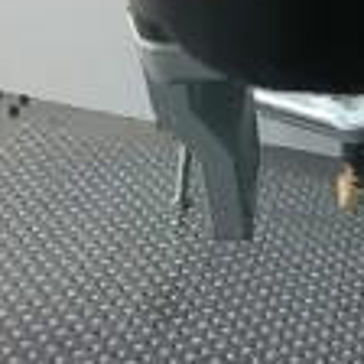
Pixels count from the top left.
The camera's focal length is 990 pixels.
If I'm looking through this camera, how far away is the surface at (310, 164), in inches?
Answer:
The depth is 41.8 inches.
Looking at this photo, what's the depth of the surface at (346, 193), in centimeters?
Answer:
I'd estimate 74.9 centimeters.
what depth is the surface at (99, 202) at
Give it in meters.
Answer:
Somewhere near 0.959 meters.
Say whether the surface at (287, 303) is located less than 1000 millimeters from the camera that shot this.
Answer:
Yes.
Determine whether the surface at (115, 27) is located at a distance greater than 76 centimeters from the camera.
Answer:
Yes.
